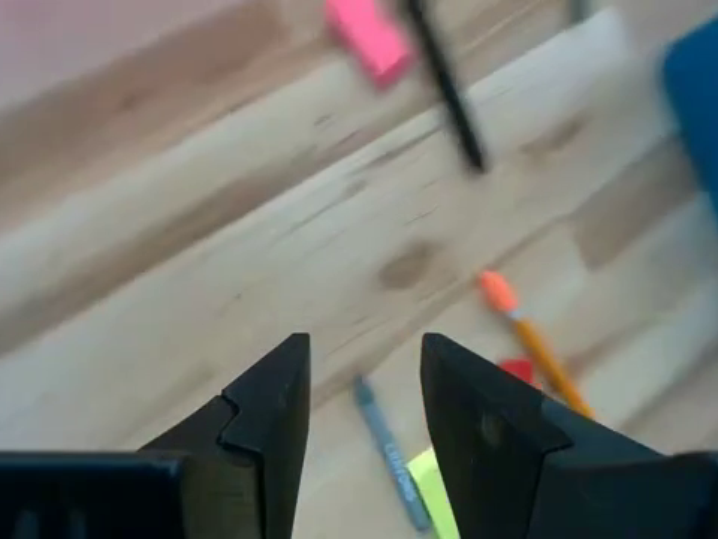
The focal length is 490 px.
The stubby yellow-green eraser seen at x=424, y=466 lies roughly 7 inches from the fingertips.
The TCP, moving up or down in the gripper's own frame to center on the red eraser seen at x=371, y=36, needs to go 3 inches up.
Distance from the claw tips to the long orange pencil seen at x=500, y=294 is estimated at 7 inches.
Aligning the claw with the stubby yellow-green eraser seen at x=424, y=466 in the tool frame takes 2 inches right and 5 inches down.
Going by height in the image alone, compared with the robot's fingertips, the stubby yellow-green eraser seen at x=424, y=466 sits lower.
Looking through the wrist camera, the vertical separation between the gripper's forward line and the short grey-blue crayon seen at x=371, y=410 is 4 inches down.
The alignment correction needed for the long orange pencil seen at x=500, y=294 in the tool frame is 3 inches right and 2 inches down.
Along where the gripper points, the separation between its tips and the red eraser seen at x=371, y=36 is 7 inches.
